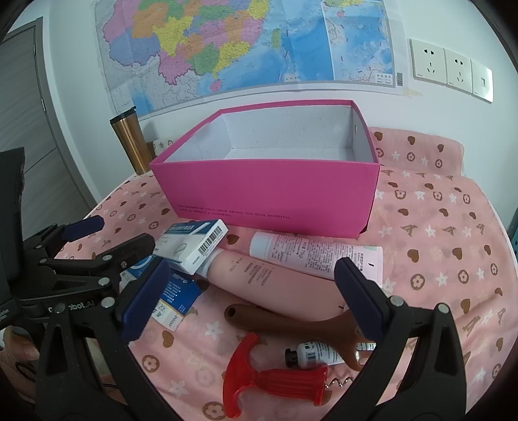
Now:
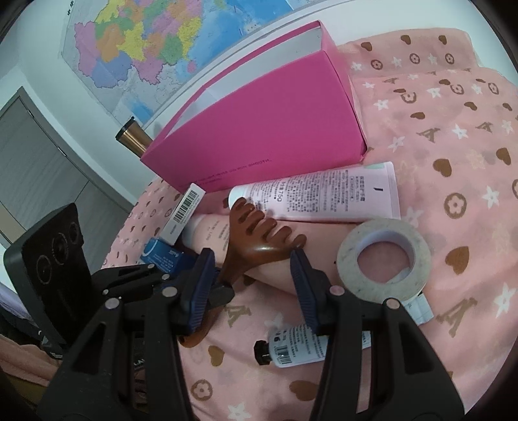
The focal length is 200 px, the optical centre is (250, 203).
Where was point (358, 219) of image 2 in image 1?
hidden
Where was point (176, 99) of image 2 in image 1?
[184, 108]
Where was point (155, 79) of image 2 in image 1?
[172, 79]
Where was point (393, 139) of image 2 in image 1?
[382, 226]
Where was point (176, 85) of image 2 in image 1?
[190, 95]
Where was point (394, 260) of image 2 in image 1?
hidden
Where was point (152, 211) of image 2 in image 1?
[131, 215]
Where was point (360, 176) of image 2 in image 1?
[361, 253]
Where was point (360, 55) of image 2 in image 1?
hidden
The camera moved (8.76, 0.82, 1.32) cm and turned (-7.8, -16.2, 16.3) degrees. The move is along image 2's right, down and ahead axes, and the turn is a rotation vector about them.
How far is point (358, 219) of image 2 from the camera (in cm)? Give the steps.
In image 1: hidden, so can't triangulate
Depth by eye ~ 12.2 cm
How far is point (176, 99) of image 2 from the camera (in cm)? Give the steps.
In image 1: (184, 108)
Lens distortion: too large to triangulate
Depth by eye ~ 48.8 cm
